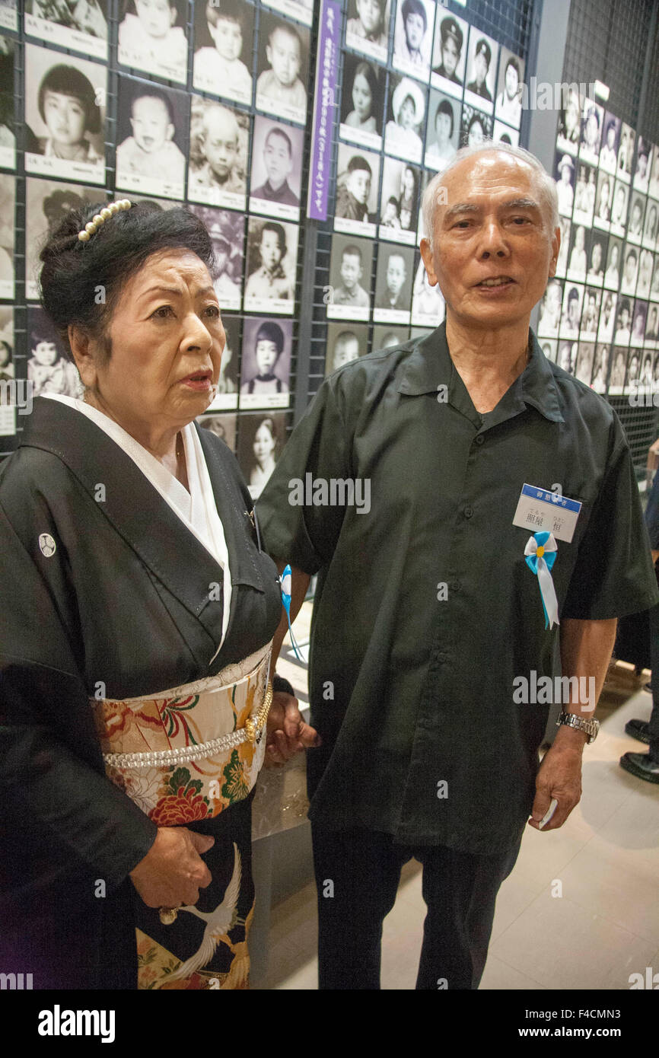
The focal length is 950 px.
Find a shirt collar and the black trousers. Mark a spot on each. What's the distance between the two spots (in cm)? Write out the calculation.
Shirt collar: pixel (444, 371), depth ~ 126.5 cm
Black trousers: pixel (374, 897), depth ~ 135.9 cm
Difference across the image ~ 73.8 cm
Depth difference = 135.9 - 126.5 = 9.4 cm
Total distance = sqrt(difference across the image**2 + depth difference**2) = sqrt(73.8**2 + 9.4**2) = 74.4 cm
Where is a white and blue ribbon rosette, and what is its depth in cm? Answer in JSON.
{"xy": [288, 605], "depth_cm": 134.8}
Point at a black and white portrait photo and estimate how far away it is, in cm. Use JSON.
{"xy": [65, 116], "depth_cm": 144.0}
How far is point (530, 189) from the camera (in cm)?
120.8
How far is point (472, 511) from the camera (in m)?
1.222
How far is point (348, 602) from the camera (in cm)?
129.7
